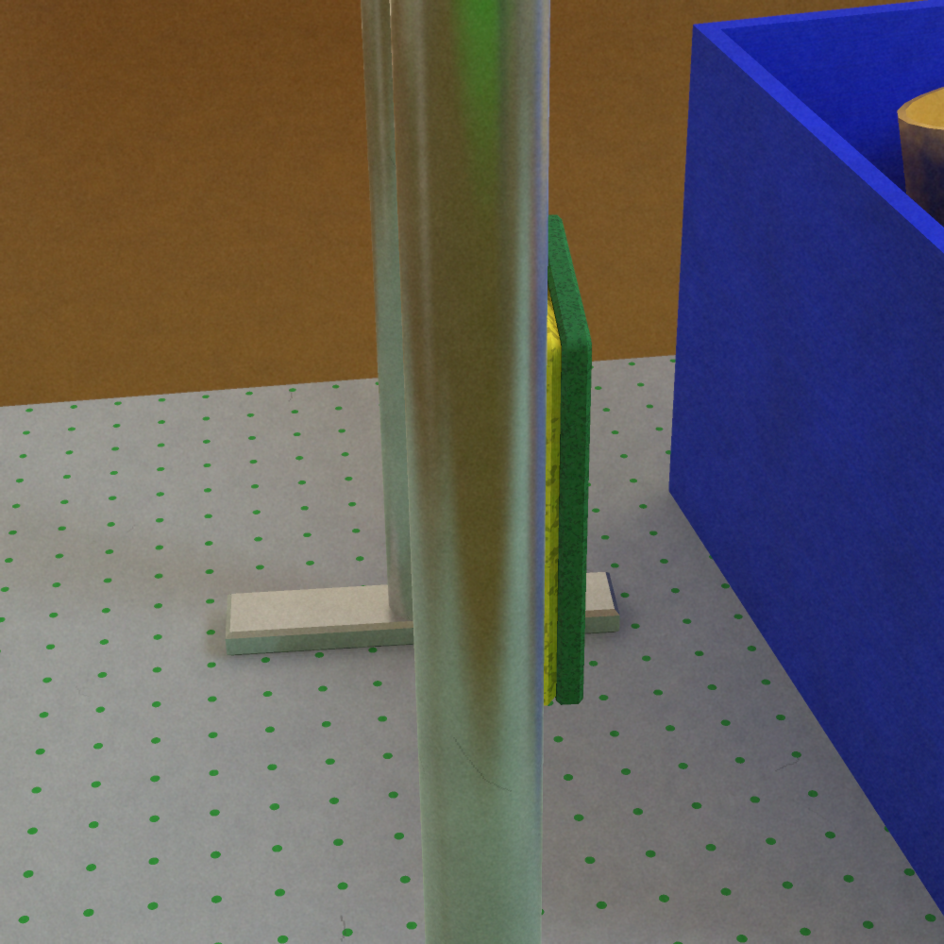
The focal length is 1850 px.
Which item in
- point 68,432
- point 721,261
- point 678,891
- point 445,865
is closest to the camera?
point 445,865

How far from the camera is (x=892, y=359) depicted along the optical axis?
1.975 ft

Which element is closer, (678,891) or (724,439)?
(678,891)

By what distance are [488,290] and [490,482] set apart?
4.0cm

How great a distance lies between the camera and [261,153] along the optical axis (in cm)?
323.4

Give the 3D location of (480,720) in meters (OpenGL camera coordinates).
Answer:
(0.002, -0.051, -0.380)

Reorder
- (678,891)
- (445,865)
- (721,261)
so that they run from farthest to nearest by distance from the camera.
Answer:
(721,261) → (678,891) → (445,865)

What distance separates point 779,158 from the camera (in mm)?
669

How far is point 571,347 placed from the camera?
0.364 metres

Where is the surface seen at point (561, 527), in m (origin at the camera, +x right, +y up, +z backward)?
(0.019, -0.012, -0.388)

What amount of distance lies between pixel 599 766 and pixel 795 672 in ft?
0.303

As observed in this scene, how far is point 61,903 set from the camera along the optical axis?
0.637m

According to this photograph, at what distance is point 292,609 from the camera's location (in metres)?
0.758

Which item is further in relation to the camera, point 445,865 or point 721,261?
point 721,261

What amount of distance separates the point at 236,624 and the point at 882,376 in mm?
285

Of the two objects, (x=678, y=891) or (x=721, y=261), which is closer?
(x=678, y=891)

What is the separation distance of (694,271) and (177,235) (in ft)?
7.457

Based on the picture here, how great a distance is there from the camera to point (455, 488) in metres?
0.350

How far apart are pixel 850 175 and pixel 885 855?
237 millimetres

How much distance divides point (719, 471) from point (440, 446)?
447mm

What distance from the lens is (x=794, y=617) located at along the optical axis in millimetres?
721

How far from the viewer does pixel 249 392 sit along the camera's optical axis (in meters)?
0.933

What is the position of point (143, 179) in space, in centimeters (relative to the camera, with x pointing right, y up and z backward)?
(-55.6, 49.6, -314.4)
